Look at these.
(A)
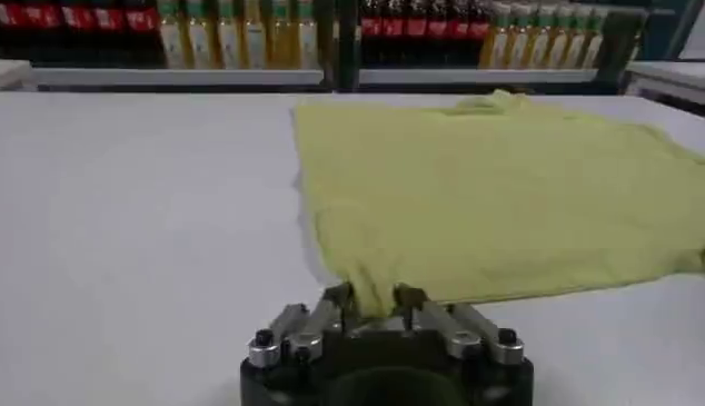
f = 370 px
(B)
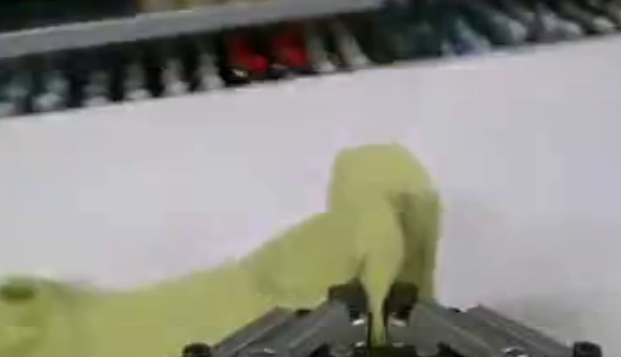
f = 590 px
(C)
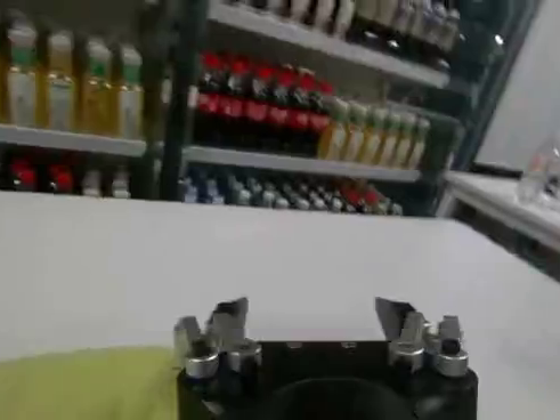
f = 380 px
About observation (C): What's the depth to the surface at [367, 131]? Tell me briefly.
About 1.249m.
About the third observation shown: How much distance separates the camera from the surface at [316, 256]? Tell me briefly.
About 0.489m.
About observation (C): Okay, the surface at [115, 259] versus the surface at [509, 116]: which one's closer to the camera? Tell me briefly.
The surface at [115, 259], I think.
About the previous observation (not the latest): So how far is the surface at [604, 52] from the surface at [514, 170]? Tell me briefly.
It comes to 0.263m.
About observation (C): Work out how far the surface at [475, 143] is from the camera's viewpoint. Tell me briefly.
2.333m.
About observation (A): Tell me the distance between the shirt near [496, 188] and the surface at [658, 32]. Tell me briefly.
I'd say 2.496m.
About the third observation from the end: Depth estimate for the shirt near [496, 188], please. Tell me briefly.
Somewhere near 0.364m.
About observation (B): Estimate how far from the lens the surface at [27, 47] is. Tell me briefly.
Roughly 0.981m from the viewpoint.
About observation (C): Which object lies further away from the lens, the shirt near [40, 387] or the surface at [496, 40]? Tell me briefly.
The surface at [496, 40].
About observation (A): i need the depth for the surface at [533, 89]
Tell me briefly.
Close to 1.461m.
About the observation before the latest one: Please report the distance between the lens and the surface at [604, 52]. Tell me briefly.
Around 0.610m.
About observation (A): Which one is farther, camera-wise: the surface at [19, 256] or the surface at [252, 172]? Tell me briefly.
The surface at [252, 172] is the more distant one.
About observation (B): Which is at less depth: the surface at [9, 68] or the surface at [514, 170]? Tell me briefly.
The surface at [514, 170] is in front.
